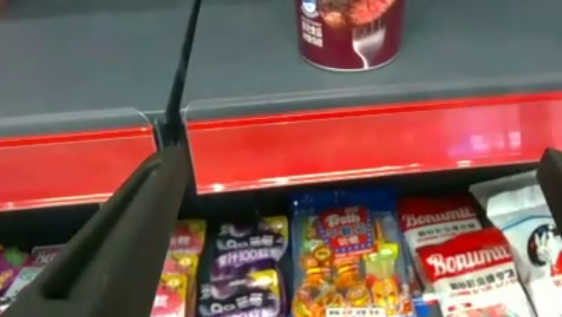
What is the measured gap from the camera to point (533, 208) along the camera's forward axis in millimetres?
633

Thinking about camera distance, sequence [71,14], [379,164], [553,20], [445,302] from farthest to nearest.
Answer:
[445,302] → [71,14] → [553,20] → [379,164]

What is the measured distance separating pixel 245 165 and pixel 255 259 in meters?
0.424

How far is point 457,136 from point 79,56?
253 millimetres

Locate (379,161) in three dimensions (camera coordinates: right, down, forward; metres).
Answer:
(0.056, 0.002, 0.252)

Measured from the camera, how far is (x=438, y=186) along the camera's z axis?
72.2 cm

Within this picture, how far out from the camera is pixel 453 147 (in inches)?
9.80

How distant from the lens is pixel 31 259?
730mm

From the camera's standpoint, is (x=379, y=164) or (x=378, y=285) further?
(x=378, y=285)

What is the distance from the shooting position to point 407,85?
0.251 metres

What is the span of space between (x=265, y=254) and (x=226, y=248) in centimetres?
6.1

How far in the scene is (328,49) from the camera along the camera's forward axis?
10.47 inches

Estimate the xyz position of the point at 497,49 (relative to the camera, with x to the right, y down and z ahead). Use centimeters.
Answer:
(13.8, -7.0, 27.9)

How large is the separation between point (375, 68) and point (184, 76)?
0.117 metres

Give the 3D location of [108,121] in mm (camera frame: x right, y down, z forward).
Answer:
(-92, -20, 257)

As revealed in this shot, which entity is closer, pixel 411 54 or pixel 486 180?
pixel 411 54

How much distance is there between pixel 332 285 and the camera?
1.956 ft

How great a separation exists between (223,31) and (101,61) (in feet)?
0.272

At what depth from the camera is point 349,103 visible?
0.248 m

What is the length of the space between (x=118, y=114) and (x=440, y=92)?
0.581ft

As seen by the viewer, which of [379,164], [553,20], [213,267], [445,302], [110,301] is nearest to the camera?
[110,301]

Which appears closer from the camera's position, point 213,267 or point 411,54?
point 411,54

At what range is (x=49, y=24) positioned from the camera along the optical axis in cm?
36.9
